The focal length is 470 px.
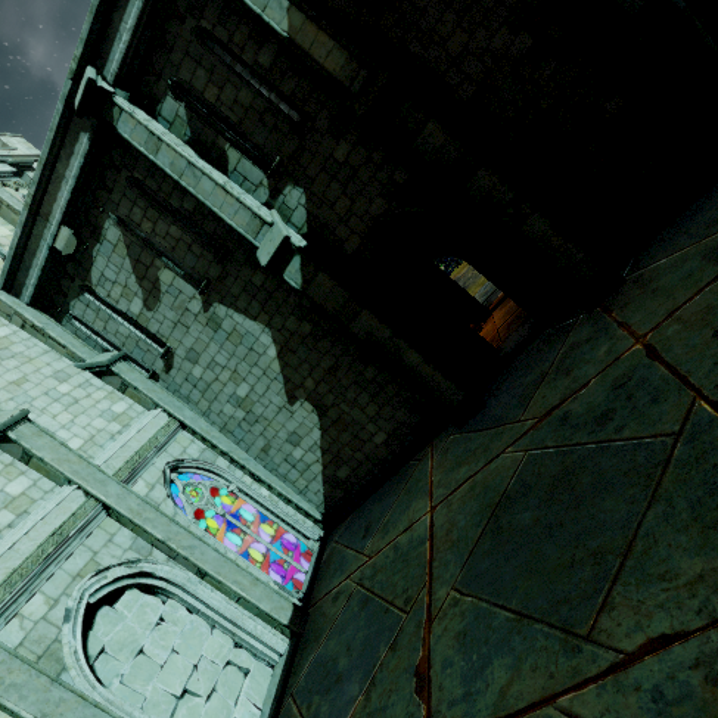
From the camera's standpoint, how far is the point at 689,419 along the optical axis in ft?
17.0

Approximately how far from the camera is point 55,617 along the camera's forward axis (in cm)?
696

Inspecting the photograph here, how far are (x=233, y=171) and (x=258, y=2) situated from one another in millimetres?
2771

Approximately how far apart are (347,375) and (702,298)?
655 centimetres

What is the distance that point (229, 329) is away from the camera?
1109 cm

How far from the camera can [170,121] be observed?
31.7 ft

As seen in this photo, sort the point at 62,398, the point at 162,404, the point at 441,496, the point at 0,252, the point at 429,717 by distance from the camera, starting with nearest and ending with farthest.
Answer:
the point at 429,717 → the point at 441,496 → the point at 62,398 → the point at 162,404 → the point at 0,252

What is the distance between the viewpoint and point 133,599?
8.24 meters

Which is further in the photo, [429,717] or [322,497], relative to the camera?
[322,497]

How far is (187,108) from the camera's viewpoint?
9.52 m

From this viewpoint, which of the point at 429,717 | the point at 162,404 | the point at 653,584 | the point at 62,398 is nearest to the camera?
the point at 653,584

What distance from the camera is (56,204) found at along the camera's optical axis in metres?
10.4

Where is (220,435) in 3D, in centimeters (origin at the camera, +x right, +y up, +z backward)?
(-367, -205, -1203)

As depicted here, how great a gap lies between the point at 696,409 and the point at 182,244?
31.9ft

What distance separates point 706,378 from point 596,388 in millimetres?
1615

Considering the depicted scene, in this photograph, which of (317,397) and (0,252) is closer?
(317,397)

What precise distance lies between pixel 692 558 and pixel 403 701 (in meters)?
3.75

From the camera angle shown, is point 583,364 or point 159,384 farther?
point 159,384

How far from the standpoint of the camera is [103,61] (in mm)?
9221

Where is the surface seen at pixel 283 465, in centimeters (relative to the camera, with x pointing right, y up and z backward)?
(-200, -282, -1203)

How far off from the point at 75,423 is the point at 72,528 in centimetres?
289

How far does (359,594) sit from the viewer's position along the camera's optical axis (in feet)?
27.8

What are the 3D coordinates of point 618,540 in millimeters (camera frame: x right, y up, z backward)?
(2587, -1845, -4782)
